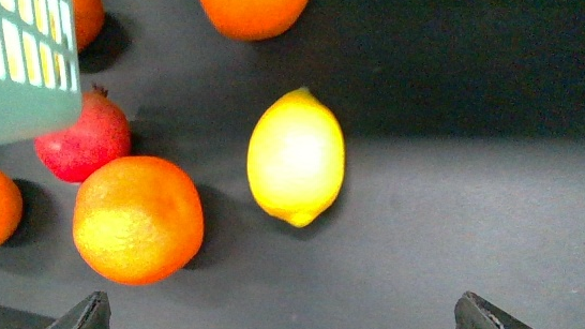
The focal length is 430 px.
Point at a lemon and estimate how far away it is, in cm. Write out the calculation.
Location: (295, 158)
Edge pixels: (256, 200), (336, 120)
Apparent size = √((336 − 256)² + (200 − 120)²) = 113 px
True size ≈ 7.5 cm
Depth = focal length × true size / apparent size = 430 × 7.5 / 113 = 28.5 cm
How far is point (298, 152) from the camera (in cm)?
27.0
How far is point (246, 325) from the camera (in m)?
0.315
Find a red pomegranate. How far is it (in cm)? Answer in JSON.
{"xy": [83, 141], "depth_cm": 33.0}
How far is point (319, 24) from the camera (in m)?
0.348
